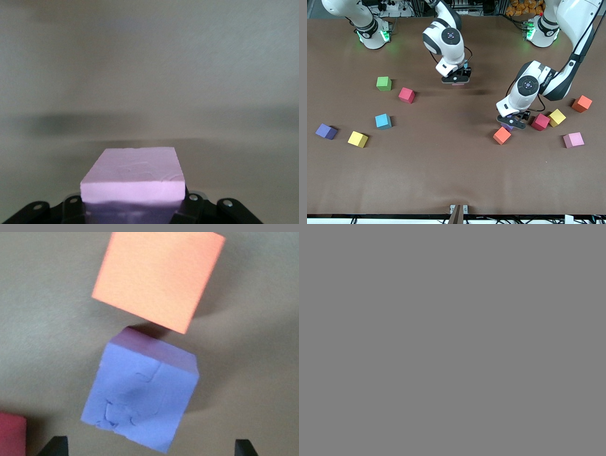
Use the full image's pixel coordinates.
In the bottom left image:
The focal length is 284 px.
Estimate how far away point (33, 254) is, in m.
0.226
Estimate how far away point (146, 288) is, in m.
0.166
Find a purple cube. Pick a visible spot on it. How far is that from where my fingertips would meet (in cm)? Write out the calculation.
Where the fingertips would meet: pixel (151, 453), depth ~ 16.4 cm
Purple cube: pixel (140, 393), depth ~ 18.1 cm
Forward = object depth - fingertip depth = 18.1 - 16.4 = 1.7 cm
Right of the fingertips ~ -0.8 cm
Down from the fingertips ~ -3.2 cm
Total distance = sqrt(forward**2 + right**2 + down**2) = sqrt(1.7**2 + (-0.8)**2 + (-3.2)**2) = 3.7 cm
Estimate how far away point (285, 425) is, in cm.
24.3
